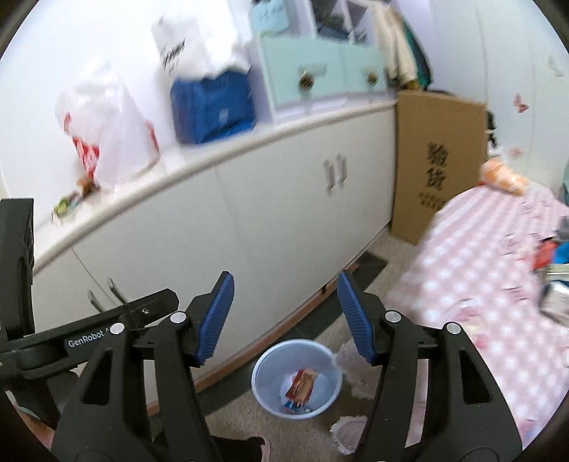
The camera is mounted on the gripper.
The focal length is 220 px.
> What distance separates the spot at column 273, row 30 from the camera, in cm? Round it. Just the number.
67
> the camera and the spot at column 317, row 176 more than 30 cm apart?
yes
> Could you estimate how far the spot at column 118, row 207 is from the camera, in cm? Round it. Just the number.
35
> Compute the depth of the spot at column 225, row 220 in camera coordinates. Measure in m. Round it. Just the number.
0.53
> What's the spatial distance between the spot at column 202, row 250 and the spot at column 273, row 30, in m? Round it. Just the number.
0.90
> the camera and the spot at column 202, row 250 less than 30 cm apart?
no
